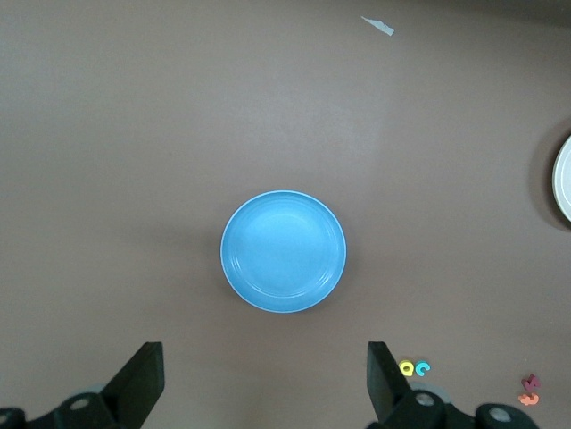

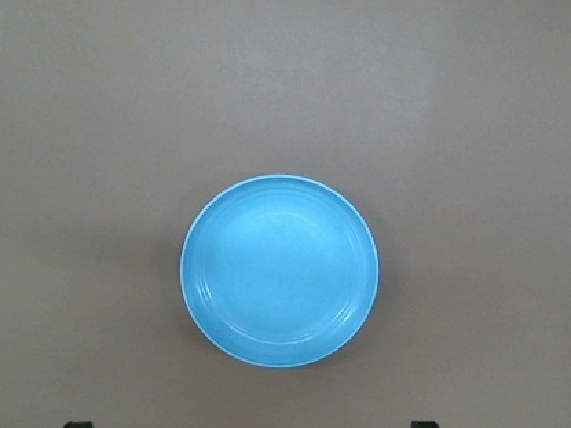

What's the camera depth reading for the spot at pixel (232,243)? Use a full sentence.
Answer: Judging by eye, the spot at pixel (232,243) is 54.6 centimeters from the camera.
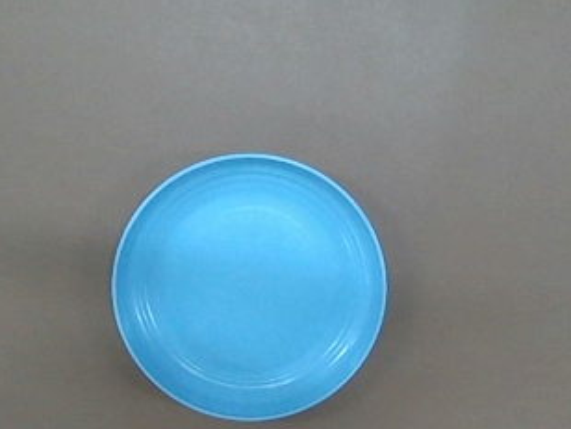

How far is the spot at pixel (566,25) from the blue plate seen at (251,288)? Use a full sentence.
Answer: Taking depth into account, the spot at pixel (566,25) and the blue plate seen at (251,288) are 29.4 centimeters apart.
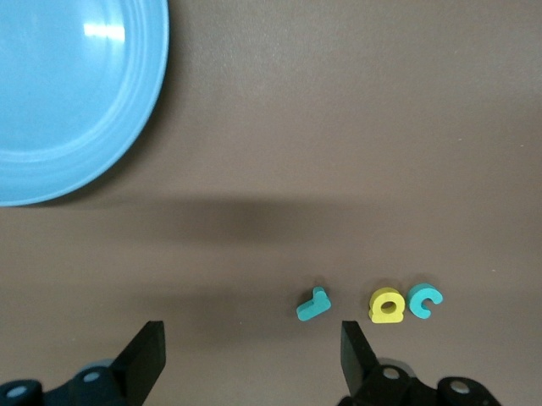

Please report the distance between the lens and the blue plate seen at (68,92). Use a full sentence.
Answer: The camera is separated from the blue plate seen at (68,92) by 18.7 centimeters.
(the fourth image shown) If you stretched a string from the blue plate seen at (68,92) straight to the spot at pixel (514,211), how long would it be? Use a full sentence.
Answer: The distance separating the blue plate seen at (68,92) and the spot at pixel (514,211) is roughly 30.2 centimeters.
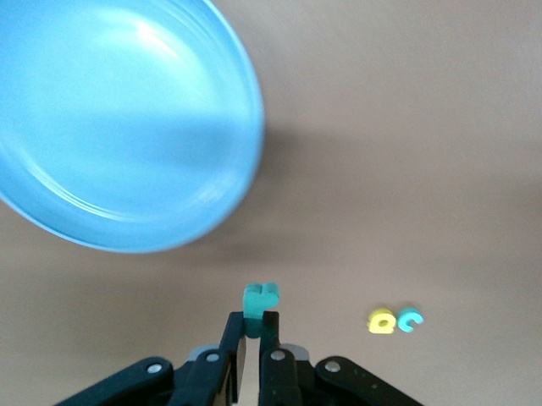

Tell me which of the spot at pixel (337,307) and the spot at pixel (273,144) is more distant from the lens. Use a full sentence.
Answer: Checking the spot at pixel (337,307) against the spot at pixel (273,144), the farther from the camera turns out to be the spot at pixel (337,307).
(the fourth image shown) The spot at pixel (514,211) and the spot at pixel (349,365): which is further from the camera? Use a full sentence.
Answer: Of the spot at pixel (514,211) and the spot at pixel (349,365), the one with the larger depth is the spot at pixel (514,211).
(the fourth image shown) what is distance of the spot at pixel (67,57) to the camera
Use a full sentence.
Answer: The camera depth at the spot at pixel (67,57) is 18.3 centimeters.
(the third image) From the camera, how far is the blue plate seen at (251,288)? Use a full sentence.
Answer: The range from the camera to the blue plate seen at (251,288) is 53.5 centimeters.
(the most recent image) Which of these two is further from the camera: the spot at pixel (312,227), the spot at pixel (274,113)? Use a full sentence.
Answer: Of the spot at pixel (312,227) and the spot at pixel (274,113), the camera is farther from the spot at pixel (312,227).
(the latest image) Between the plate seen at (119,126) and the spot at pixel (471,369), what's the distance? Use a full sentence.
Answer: A string stretched from the plate seen at (119,126) to the spot at pixel (471,369) would measure 44.3 centimeters.
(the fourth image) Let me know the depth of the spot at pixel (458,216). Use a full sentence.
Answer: The range from the camera to the spot at pixel (458,216) is 23.1 centimeters.
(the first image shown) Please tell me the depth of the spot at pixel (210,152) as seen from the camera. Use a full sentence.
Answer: The spot at pixel (210,152) has a depth from the camera of 54.8 centimeters.
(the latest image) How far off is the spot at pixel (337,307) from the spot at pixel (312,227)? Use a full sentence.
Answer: The spot at pixel (312,227) and the spot at pixel (337,307) sit about 9.5 centimeters from each other.
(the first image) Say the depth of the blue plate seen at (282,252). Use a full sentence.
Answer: The blue plate seen at (282,252) lies at roughly 56.5 centimeters from the camera.
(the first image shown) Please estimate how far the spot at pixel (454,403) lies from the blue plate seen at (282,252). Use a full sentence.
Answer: The vector from the spot at pixel (454,403) to the blue plate seen at (282,252) has a length of 41.4 centimeters.
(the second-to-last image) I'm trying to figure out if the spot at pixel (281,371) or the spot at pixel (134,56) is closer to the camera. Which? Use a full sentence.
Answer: In the depth comparison of the spot at pixel (281,371) and the spot at pixel (134,56), the closer one is the spot at pixel (134,56).
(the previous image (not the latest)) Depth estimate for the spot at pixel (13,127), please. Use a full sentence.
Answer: The range from the camera to the spot at pixel (13,127) is 18.9 centimeters.
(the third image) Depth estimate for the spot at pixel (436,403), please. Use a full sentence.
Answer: Along the camera's viewing axis, the spot at pixel (436,403) is 55.9 centimeters out.
